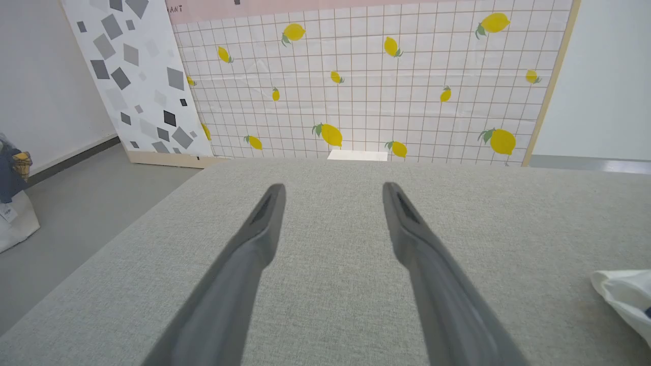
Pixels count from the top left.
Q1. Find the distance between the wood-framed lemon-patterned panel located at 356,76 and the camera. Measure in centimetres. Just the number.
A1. 85.3

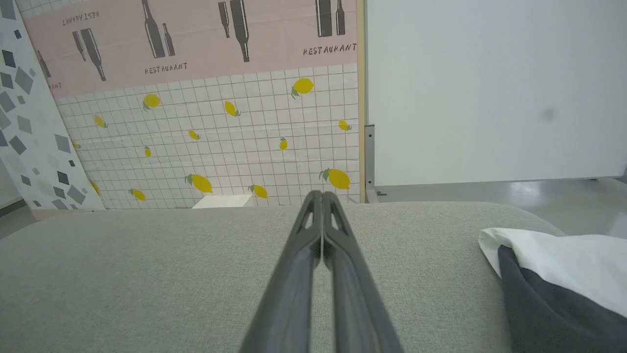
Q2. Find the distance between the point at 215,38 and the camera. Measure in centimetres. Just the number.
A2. 81.6

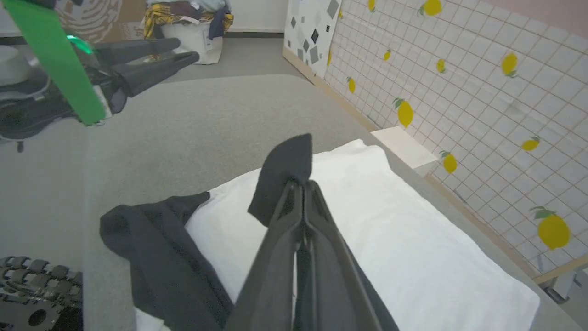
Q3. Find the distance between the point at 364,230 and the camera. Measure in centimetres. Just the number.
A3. 29.7

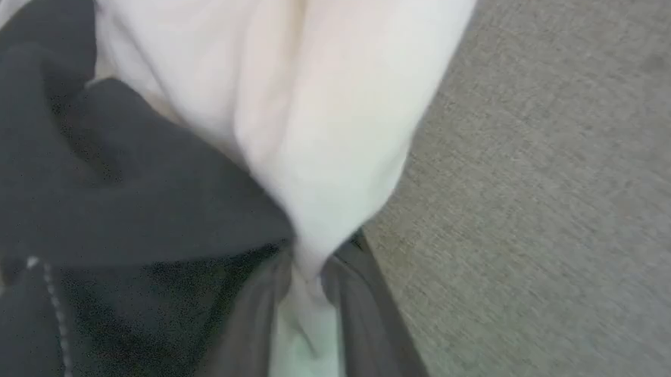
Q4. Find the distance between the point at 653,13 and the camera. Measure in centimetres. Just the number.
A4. 11.5

